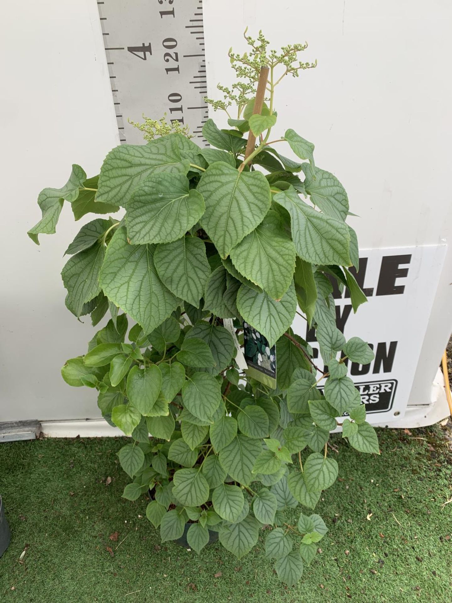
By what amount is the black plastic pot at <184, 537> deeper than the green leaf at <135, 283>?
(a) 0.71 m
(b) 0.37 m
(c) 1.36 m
(a) 0.71 m
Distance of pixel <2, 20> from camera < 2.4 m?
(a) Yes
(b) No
(a) Yes
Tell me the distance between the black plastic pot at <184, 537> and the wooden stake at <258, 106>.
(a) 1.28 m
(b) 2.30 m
(a) 1.28 m
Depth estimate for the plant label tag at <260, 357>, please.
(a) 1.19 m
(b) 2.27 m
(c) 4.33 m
(a) 1.19 m
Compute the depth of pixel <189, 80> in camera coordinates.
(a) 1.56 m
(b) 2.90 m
(a) 1.56 m
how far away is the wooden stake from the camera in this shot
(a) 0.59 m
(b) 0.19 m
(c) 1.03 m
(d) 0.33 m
(c) 1.03 m
